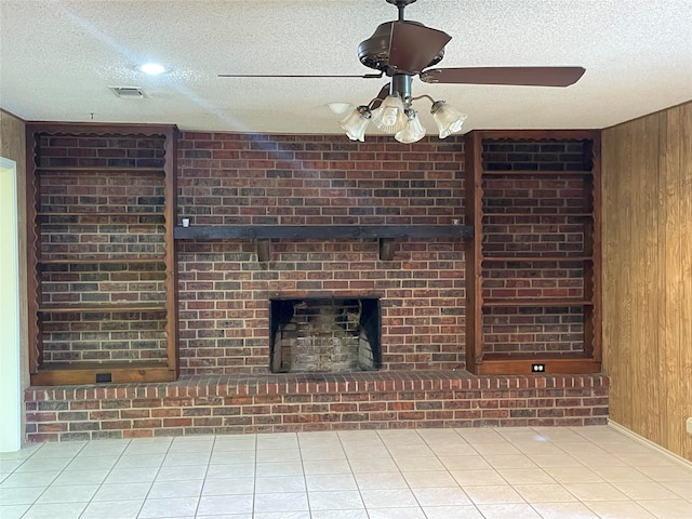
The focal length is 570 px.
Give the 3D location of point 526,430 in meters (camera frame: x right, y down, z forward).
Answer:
(1.41, 1.34, 4.49)

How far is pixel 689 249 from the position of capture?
3670 mm

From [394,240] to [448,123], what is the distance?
249 cm

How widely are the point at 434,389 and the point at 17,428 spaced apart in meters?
3.07

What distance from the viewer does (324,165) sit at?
481 centimetres

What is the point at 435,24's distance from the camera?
2.36 meters

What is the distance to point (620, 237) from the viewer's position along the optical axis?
443 cm

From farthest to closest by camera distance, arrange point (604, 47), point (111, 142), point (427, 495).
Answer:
point (111, 142) > point (427, 495) > point (604, 47)

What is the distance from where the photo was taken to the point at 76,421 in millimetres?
4281

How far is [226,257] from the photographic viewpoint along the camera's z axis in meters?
4.75

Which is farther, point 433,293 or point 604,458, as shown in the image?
point 433,293

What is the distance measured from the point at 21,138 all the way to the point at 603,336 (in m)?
4.77

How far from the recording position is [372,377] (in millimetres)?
4609

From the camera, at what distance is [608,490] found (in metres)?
3.37

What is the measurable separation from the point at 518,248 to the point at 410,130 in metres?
3.01

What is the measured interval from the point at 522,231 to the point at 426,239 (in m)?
0.85

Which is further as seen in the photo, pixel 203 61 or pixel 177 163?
pixel 177 163

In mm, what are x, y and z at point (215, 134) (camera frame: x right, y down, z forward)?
(-1071, -1026, 4711)

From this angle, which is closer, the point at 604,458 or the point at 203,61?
the point at 203,61

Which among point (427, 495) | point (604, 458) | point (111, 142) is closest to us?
point (427, 495)

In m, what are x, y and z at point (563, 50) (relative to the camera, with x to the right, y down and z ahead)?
(1.02, -0.98, 2.68)

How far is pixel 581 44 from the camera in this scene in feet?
8.55

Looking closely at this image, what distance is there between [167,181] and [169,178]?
3 cm
